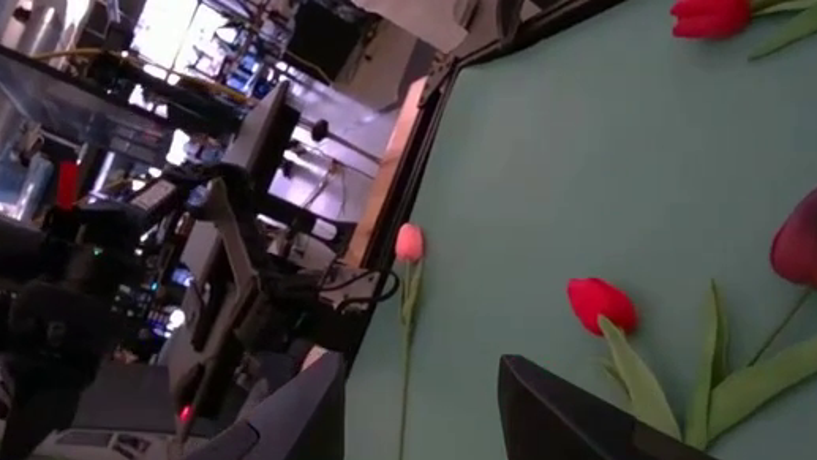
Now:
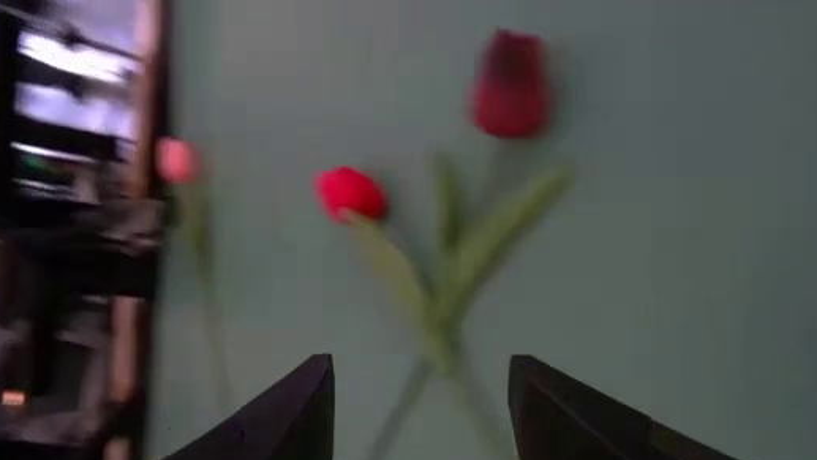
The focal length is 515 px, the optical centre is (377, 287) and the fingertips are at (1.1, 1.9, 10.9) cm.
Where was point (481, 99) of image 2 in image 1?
[793, 245]
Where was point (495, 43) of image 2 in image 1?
out of view
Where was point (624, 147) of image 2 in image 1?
out of view
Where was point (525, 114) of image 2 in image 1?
out of view
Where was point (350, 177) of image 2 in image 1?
[608, 291]
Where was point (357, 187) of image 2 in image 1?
[613, 300]
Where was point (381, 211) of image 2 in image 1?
[633, 330]
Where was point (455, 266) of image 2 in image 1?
[718, 403]
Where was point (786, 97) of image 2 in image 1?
out of view
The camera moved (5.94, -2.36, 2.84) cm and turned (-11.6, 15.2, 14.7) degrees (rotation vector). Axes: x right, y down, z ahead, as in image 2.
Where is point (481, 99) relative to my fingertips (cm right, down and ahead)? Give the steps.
In image 1: (793, 245)
Lens distortion: small
Without the rotation = (793, 245) rotated by (11.6, -15.2, -14.7) degrees = (586, 73)
Parallax in x = 586 − 481 = 105 px
Pixels from centre = 586 − 377 = 209 px
Depth = (focal length × move right − pixels from centre × move ahead) ÷ parallax = (515 × 5.94 − 209 × 2.84) ÷ 105 = (3059.1 − 593.56) ÷ 105 = 2465.54 ÷ 105 = 23.5 cm
Right of the camera = (x − centre x) × depth ÷ focal length = (481 − 377) × 23.5 ÷ 515 = 4.7 cm
Down from the camera = (y − centre y) × depth ÷ focal length = (99 − 287) × 23.5 ÷ 515 = -8.6 cm
From the fingertips = (right, down, depth) − fingertips = (4.7, -8.6, 23.5) − (1.1, 1.9, 10.9) = (3.6, -10.5, 12.6) cm
If I closed now, would that point be between the fingertips? no
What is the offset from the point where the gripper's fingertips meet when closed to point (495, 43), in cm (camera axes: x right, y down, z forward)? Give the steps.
In image 1: out of view, so can't triangulate
Estimated depth ≈ 21.8 cm
Right of the camera = (x − centre x) × depth ÷ focal length = (495 − 377) × 21.8 ÷ 515 = 5.0 cm
Down from the camera = (y − centre y) × depth ÷ focal length = (43 − 287) × 21.8 ÷ 515 = -10.3 cm
From the fingertips = (right, down, depth) − fingertips = (5.0, -10.3, 21.8) − (1.1, 1.9, 10.9) = (3.9, -12.2, 10.9) cm
If I closed now, would that point be between the fingertips? no
